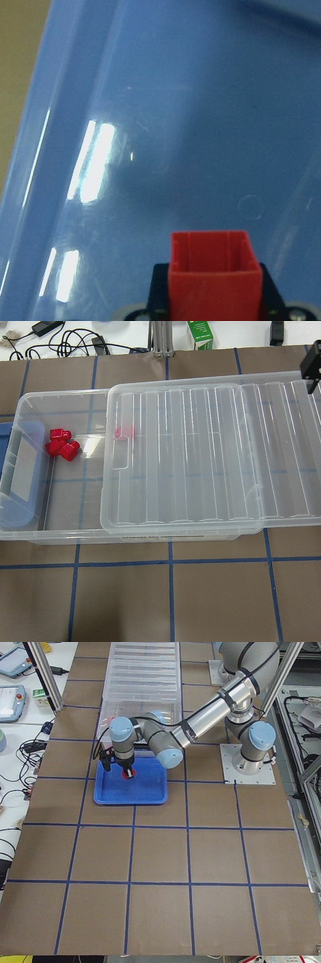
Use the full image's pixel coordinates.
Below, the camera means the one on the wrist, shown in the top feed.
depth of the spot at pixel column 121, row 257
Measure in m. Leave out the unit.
0.223
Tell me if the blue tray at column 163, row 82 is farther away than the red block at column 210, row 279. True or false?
True
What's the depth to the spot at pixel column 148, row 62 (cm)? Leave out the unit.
20.1
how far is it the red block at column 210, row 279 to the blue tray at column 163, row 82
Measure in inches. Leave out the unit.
4.5
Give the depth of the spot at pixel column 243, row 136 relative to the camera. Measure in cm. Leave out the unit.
21.1
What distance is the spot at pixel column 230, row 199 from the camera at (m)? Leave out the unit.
0.218
